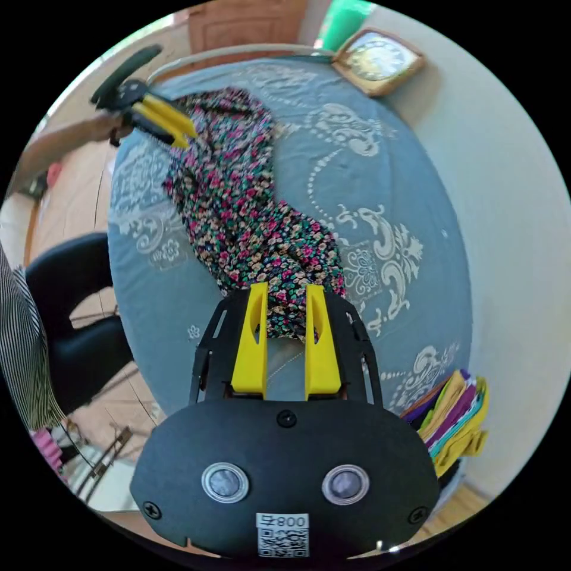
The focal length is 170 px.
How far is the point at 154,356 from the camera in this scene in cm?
20.2

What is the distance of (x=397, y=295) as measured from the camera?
257mm

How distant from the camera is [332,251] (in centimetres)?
22.5

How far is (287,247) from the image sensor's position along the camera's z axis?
0.22 meters

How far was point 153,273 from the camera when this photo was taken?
20.3 cm

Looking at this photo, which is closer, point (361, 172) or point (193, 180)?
point (193, 180)

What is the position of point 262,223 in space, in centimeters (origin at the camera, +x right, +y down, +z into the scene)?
(-3.0, -9.3, 22.1)

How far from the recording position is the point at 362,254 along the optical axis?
0.814 ft

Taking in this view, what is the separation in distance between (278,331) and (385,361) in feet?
0.70

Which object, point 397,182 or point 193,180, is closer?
point 193,180

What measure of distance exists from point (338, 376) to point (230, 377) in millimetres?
45

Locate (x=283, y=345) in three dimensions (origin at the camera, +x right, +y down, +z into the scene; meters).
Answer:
(-0.001, 0.079, 0.230)

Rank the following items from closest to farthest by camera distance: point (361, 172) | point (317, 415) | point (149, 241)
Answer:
1. point (317, 415)
2. point (149, 241)
3. point (361, 172)

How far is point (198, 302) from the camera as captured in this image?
0.21 m

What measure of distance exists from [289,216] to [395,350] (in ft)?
0.97

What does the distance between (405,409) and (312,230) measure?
17.75 inches

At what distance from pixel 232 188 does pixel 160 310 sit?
0.21 m

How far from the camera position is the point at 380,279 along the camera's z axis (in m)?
0.25

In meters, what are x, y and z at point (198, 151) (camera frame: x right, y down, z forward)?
(-0.143, -0.231, 0.199)

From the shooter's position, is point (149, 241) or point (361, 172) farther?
point (361, 172)

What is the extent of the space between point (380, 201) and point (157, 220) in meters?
0.38

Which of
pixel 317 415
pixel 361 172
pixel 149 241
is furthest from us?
pixel 361 172

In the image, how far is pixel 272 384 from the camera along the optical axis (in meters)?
0.23
